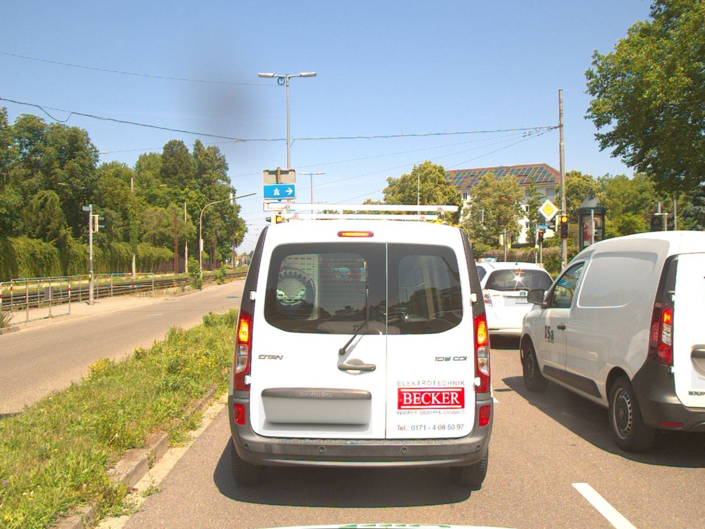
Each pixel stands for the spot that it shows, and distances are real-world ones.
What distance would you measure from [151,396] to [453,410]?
3.54 m

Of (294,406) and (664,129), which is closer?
(294,406)

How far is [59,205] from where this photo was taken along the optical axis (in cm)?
5748

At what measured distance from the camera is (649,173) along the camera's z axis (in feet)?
166

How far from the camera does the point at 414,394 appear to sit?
4.36 meters

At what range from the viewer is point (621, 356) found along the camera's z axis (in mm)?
6053

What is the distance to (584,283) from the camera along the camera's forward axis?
23.5 ft

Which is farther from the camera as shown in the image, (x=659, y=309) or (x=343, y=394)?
(x=659, y=309)

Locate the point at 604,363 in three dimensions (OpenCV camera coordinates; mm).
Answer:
(2299, 856, 6484)

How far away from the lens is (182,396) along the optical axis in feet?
21.9

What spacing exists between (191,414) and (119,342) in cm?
801

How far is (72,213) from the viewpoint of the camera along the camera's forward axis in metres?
66.8

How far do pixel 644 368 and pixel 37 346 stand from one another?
11.6m

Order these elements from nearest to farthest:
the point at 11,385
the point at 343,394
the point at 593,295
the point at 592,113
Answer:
the point at 343,394, the point at 593,295, the point at 11,385, the point at 592,113

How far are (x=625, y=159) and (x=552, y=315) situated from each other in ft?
138

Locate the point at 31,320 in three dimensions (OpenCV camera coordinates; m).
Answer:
(-8.84, 1.46, 19.70)

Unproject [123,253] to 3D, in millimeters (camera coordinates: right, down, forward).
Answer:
(-23762, -1047, 73838)

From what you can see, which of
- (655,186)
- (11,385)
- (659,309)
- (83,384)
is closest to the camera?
(659,309)

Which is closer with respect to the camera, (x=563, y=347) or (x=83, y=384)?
(x=563, y=347)

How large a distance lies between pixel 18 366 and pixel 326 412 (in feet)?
27.0

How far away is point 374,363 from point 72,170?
6554cm

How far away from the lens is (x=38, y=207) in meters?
54.5

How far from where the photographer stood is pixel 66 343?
554 inches
